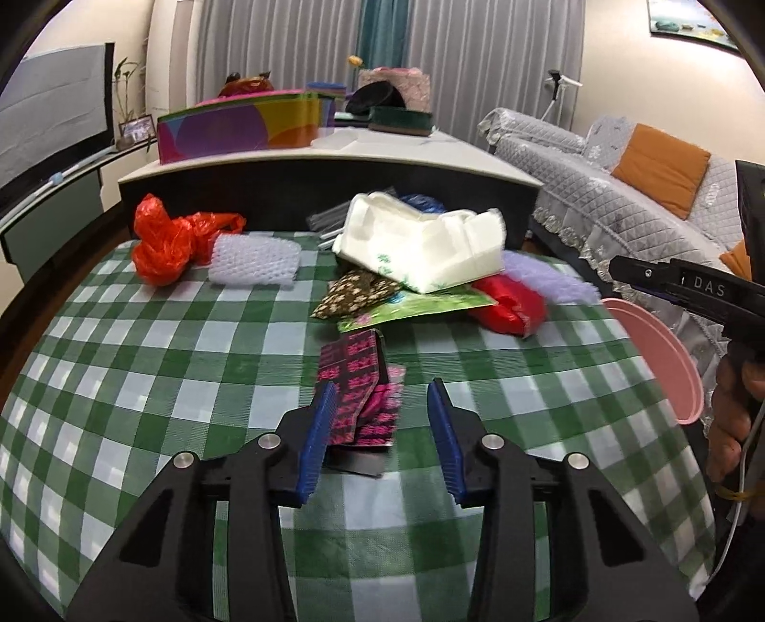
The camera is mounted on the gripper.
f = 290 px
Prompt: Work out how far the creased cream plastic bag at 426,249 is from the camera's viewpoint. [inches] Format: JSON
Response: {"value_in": 10.1}

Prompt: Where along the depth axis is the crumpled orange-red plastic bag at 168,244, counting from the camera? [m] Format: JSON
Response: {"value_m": 0.215}

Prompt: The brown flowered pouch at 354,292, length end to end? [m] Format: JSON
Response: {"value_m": 0.057}

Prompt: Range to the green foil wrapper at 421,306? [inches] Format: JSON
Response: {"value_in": 8.2}

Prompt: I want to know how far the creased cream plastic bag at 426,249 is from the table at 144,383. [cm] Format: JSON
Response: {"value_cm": 25.9}

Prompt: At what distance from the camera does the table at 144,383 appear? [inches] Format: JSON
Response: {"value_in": 6.3}

